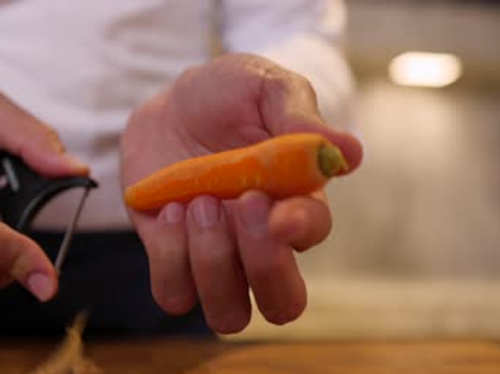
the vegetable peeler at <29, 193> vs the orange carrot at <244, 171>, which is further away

the vegetable peeler

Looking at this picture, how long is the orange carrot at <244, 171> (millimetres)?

roughly 104 mm

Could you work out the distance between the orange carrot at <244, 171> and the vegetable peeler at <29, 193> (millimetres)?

roughly 164 mm

